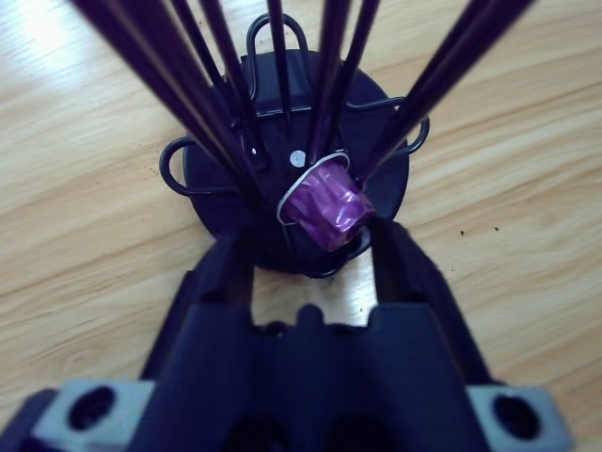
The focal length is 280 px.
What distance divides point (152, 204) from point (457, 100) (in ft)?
0.557

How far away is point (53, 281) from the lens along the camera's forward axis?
138 mm

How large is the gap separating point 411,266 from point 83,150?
0.166m

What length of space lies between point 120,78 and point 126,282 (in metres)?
0.105

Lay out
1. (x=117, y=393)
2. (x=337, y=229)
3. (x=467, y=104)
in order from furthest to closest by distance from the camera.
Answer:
(x=467, y=104) > (x=337, y=229) > (x=117, y=393)

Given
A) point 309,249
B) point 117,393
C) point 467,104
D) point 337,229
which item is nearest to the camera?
point 117,393

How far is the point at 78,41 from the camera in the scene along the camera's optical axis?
0.468ft

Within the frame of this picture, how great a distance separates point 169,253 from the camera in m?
0.141

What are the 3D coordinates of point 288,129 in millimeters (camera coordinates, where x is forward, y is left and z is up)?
(137, 10, 54)

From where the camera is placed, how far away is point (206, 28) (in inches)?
5.78

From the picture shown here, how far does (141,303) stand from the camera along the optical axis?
0.457 ft

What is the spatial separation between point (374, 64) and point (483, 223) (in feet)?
0.338

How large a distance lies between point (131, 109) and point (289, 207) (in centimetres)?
10.6

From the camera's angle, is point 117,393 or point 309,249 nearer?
point 117,393

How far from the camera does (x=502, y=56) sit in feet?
0.500

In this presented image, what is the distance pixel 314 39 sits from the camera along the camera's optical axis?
15.0 cm

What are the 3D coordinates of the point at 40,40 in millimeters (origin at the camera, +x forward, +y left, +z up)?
(142, 145, 108)

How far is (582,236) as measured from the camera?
0.150 m

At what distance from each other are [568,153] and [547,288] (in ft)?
0.250

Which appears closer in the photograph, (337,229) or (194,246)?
(337,229)

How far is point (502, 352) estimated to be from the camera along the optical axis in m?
0.146

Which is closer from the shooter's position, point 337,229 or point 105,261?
point 337,229

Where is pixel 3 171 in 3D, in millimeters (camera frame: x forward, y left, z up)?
(139, 158, 35)
